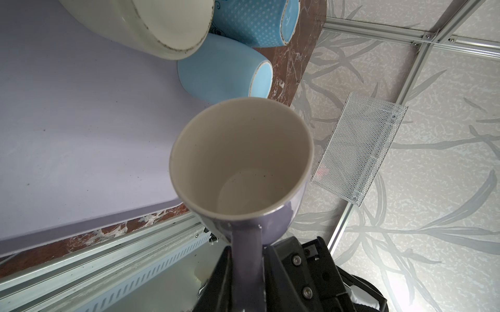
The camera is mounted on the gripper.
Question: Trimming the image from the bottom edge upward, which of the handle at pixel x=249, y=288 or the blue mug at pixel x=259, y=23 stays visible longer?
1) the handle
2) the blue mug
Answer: 2) the blue mug

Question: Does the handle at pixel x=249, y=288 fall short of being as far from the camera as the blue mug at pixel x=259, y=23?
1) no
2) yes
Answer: 2) yes

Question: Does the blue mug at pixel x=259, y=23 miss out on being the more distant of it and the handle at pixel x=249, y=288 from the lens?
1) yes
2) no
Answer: 2) no

